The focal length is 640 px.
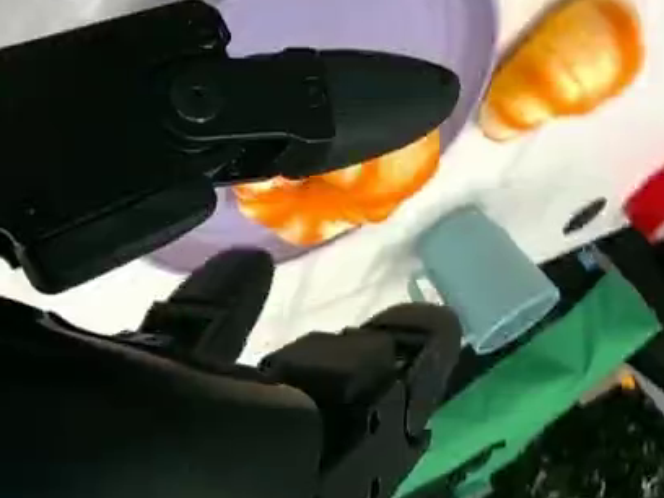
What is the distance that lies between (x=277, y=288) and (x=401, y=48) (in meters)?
0.20

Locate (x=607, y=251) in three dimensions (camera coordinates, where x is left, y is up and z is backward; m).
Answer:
(-0.584, -0.005, -1.345)

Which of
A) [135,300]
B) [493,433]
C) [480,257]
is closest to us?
[135,300]

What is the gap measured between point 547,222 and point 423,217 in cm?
22.2

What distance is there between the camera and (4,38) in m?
0.21

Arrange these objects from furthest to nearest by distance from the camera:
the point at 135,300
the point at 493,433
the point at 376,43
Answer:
the point at 493,433, the point at 135,300, the point at 376,43

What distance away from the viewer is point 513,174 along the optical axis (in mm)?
507

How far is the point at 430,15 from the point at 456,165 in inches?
6.22

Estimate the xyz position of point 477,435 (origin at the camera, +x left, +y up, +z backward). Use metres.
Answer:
(-0.220, -0.283, -0.959)

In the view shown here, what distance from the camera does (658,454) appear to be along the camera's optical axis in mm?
3952

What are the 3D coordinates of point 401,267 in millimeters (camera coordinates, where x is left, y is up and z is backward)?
(-57, -16, -528)

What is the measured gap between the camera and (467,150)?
17.03 inches

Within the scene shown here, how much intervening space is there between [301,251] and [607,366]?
34.82 inches

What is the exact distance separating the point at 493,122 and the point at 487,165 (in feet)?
0.25

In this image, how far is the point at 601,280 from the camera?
1.10m

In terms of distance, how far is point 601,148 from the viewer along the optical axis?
55.8 centimetres

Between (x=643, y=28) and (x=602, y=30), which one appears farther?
(x=643, y=28)

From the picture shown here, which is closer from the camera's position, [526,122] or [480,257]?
[526,122]

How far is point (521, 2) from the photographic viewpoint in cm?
33.3

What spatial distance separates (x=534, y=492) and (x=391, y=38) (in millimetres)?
4306

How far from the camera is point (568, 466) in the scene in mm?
4052

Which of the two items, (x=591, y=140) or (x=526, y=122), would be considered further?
(x=591, y=140)

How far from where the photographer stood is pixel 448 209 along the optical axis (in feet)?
1.62
